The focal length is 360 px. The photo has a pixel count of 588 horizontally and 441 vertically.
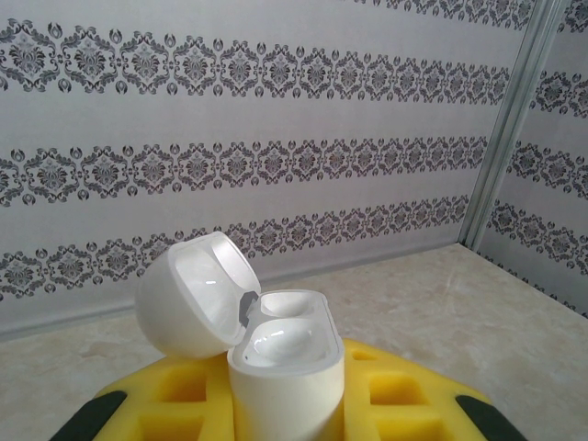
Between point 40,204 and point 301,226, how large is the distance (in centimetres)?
39.0

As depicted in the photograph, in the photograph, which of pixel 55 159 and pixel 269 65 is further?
pixel 269 65

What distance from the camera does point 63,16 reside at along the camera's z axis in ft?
1.259

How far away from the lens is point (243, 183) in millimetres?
560

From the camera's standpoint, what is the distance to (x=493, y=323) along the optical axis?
1.888 ft

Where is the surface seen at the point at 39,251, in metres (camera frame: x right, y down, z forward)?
(-0.328, 0.037, 0.472)

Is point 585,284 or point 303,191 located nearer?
point 303,191

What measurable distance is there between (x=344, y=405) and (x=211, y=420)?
2.2 cm

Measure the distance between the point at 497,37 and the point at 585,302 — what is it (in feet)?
1.701

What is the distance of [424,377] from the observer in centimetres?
6.8

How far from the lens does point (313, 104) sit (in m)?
0.555

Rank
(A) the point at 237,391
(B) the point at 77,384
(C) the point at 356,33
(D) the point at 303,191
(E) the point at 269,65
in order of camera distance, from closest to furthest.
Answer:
1. (A) the point at 237,391
2. (B) the point at 77,384
3. (E) the point at 269,65
4. (C) the point at 356,33
5. (D) the point at 303,191

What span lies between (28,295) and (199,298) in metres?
0.548

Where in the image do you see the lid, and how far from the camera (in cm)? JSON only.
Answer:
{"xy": [196, 292], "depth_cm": 6.7}

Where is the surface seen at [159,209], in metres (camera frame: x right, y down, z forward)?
(-0.185, -0.020, 0.521)

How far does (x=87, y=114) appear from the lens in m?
0.431

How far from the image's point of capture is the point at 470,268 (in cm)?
72.7

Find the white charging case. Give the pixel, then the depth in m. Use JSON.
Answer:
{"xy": [288, 372], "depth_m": 0.060}

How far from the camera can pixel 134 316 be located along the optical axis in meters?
0.521
